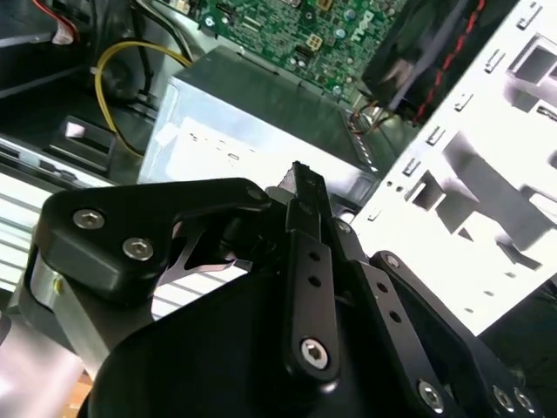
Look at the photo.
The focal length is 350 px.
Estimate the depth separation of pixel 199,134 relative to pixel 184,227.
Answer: 11.5 cm.
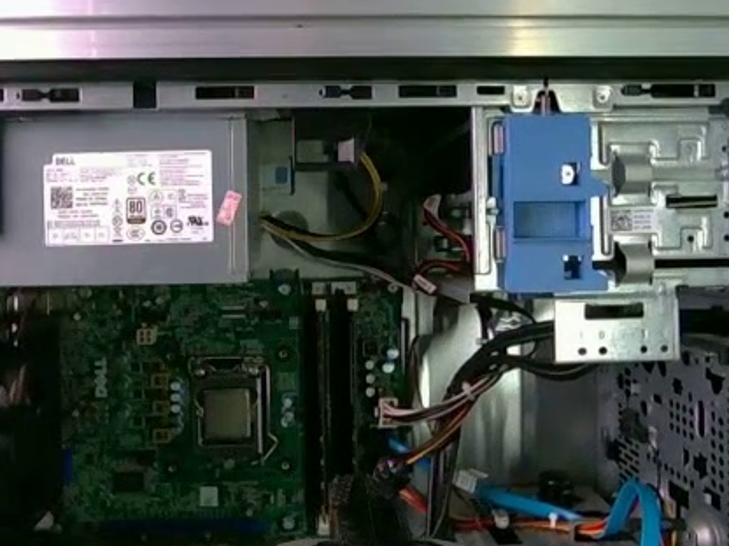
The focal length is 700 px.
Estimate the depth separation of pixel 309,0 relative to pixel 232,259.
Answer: 15.3 cm.
